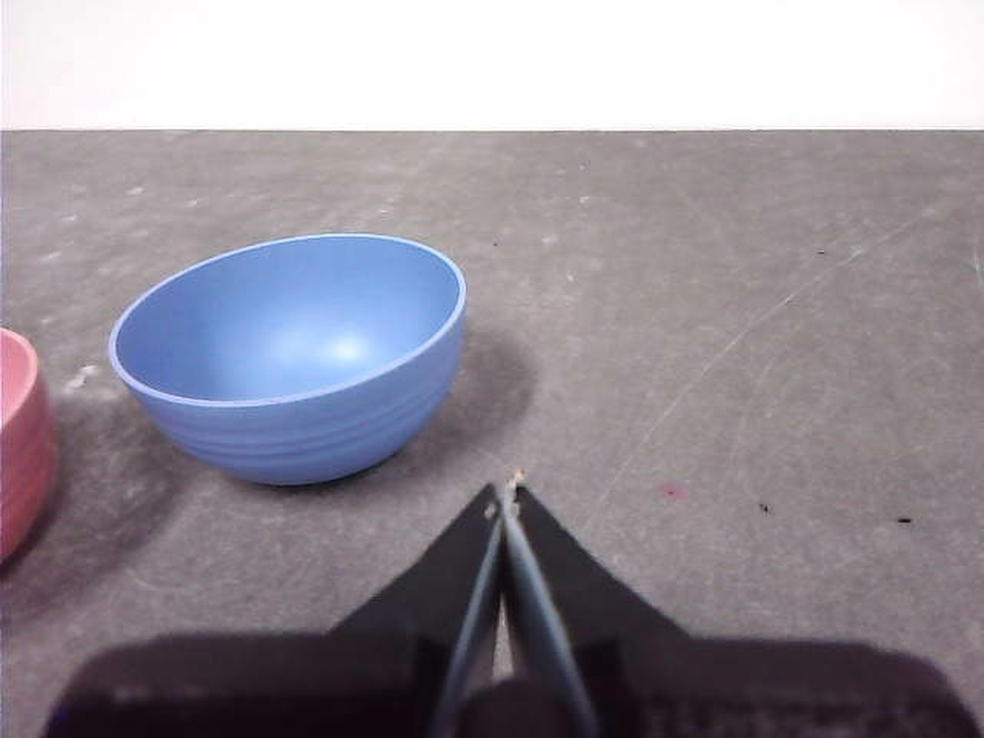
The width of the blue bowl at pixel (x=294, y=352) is 0.126 m.
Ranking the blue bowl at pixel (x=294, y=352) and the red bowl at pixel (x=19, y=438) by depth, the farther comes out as the blue bowl.
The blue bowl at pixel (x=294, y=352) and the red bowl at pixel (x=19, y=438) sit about 0.138 m from each other.
